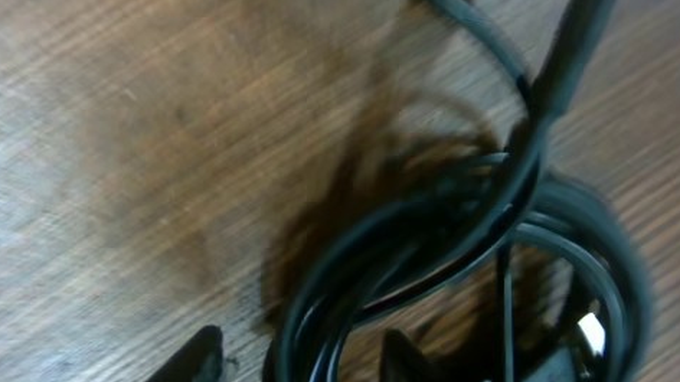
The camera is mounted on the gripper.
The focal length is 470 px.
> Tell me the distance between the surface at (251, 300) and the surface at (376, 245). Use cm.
~3.2 cm
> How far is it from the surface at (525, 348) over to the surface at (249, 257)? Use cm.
~8.4 cm
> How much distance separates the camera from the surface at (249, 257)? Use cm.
~10.5 cm
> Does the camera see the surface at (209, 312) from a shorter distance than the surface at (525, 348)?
yes
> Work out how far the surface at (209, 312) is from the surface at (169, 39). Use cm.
~6.0 cm
